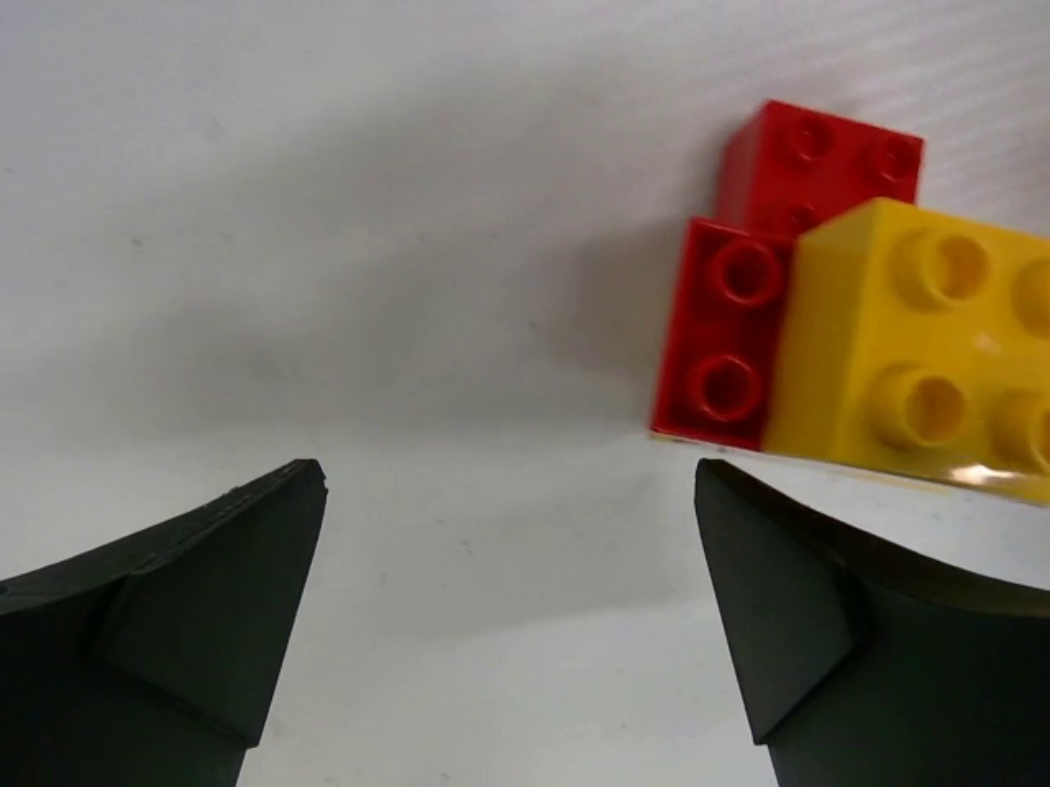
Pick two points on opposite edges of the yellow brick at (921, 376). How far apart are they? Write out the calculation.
Real size ≈ 3.3 cm
Opposite edges: (904, 472), (952, 216)
Apparent size = √((952 − 904)² + (472 − 216)²) = 260 px
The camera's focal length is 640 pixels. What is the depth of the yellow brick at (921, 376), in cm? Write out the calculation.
Depth = focal length × real size / apparent size = 640 × 3.3 / 260 = 8.1 cm
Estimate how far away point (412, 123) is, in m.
0.130
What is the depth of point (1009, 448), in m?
0.081
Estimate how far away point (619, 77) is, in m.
0.125
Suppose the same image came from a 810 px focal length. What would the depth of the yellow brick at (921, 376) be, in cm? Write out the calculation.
Depth = focal length × real size / apparent size = 810 × 3.3 / 260 = 10.3 cm
